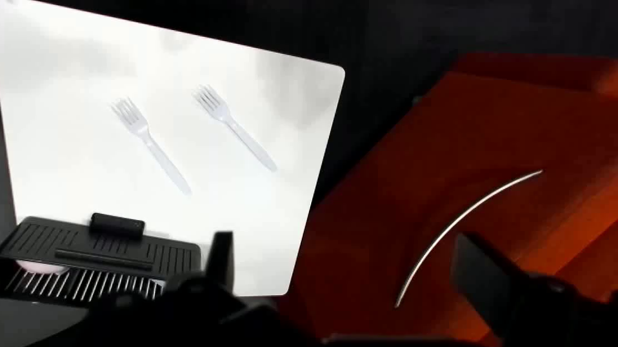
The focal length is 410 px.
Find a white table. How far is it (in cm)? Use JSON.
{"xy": [73, 111], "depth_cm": 54.2}
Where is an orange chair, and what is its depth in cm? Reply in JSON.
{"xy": [463, 138], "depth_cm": 91.6}
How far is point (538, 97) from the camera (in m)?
0.798
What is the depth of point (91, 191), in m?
0.583
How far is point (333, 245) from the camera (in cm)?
110.3
